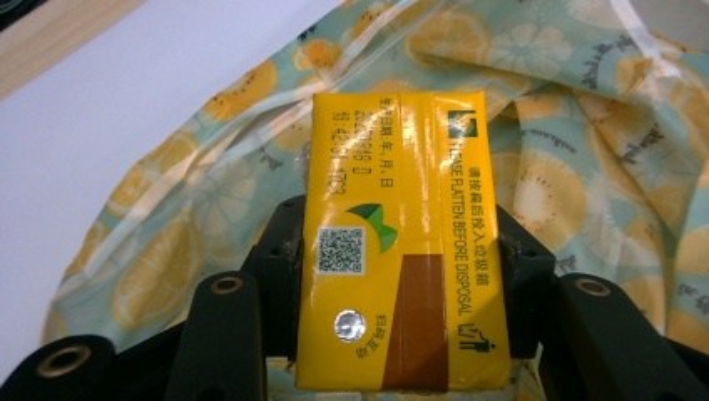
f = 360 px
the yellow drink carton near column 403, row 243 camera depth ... 7.9 cm.
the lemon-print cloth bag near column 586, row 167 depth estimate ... 15.2 cm.
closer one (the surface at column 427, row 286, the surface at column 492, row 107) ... The surface at column 427, row 286.
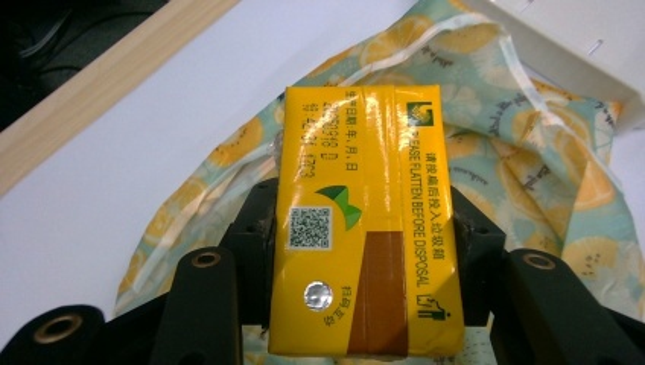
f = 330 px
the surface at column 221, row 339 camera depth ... 4.9 cm.
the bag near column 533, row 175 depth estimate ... 19.2 cm.
